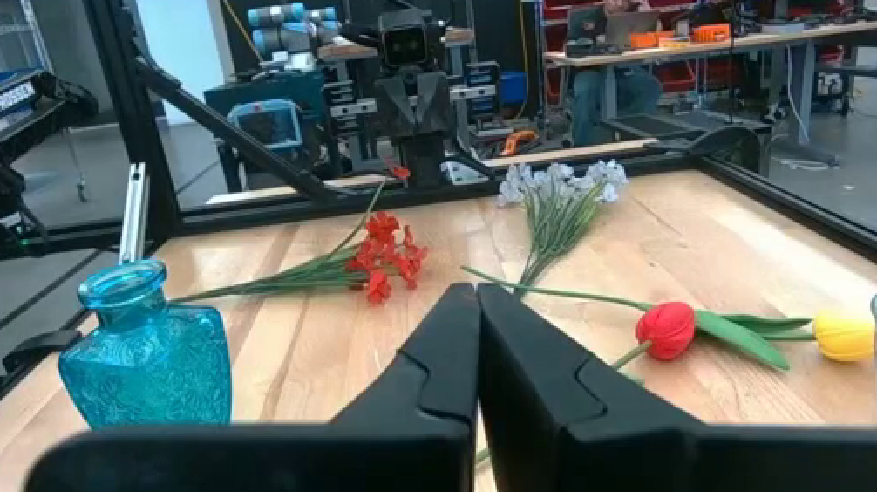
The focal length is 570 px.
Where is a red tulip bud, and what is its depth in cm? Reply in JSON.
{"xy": [663, 327], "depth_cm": 37.6}
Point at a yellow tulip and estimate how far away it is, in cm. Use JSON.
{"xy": [843, 334], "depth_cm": 34.9}
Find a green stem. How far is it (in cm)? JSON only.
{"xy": [609, 299], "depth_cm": 46.2}
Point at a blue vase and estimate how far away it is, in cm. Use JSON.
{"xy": [145, 370], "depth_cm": 28.6}
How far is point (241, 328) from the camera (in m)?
0.496
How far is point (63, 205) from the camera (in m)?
3.672
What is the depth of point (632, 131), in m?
2.273
